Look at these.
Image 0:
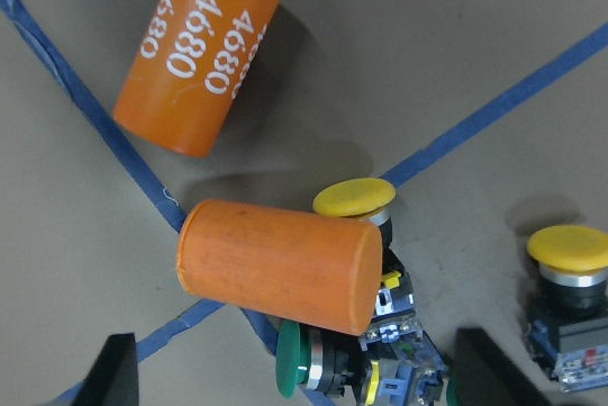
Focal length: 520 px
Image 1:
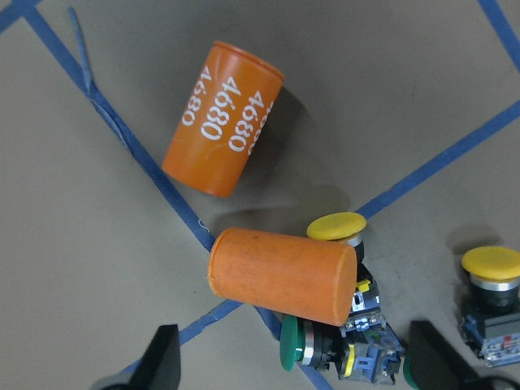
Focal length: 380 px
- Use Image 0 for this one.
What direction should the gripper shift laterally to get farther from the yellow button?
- left
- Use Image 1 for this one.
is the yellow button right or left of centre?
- right
